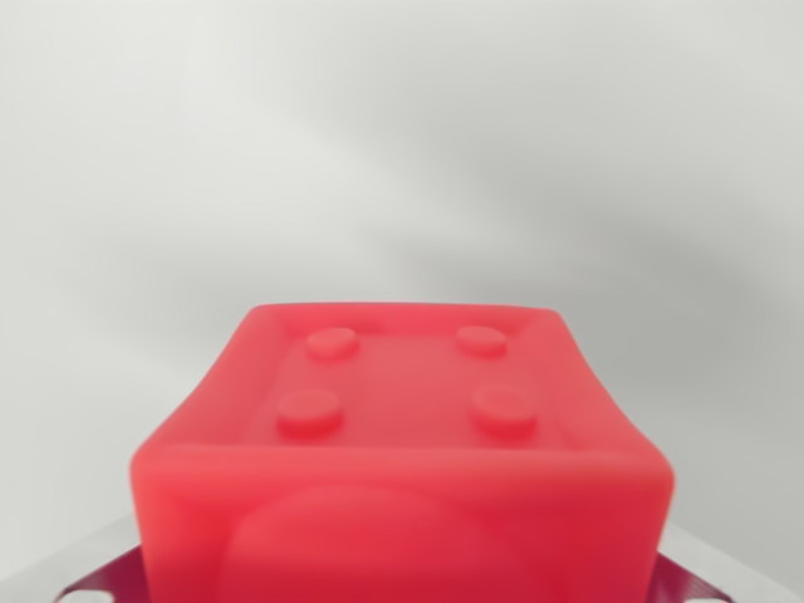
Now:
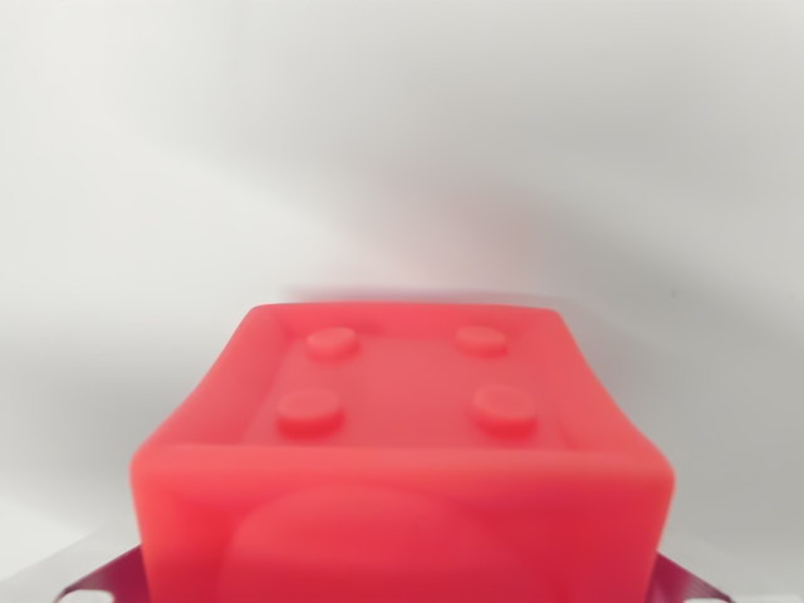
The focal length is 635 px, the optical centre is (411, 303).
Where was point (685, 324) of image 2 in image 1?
[453, 273]
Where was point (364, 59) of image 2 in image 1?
[254, 108]
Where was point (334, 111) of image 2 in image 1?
[236, 137]
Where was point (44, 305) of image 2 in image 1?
[58, 251]
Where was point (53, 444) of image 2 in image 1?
[61, 340]
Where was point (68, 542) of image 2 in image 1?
[68, 407]
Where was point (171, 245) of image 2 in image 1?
[138, 215]
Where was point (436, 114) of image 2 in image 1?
[297, 142]
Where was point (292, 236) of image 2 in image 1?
[212, 212]
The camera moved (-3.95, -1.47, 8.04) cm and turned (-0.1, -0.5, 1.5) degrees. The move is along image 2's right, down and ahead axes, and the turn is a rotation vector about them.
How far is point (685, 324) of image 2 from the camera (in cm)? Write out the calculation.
Match in image 1: (453, 273)
Lens distortion: small
Corrected for the turn = (453, 273) rotated by (0.1, 0.5, -1.5) degrees = (458, 271)
Disparity in x = 458 - 685 = -227 px
Pixels from centre = 458 - 411 = 47 px
Depth = (focal length · move right - pixels from centre · move ahead) / disparity = (635 · (-3.95) - 47 · 8.04) / (-227) = (-2508.25 - 377.88) / (-227) = -2886.13 / (-227) = 12.7 cm
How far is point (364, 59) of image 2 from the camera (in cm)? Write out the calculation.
Match in image 1: (254, 108)
Lens distortion: small
Corrected for the turn = (254, 108) rotated by (0.1, 0.5, -1.5) degrees = (255, 111)
Disparity in x = 255 - 364 = -109 px
Pixels from centre = 255 - 411 = -156 px
Depth = (focal length · move right - pixels from centre · move ahead) / disparity = (635 · (-3.95) - (-156) · 8.04) / (-109) = (-2508.25 - (-1254.24)) / (-109) = -1254.01 / (-109) = 11.5 cm
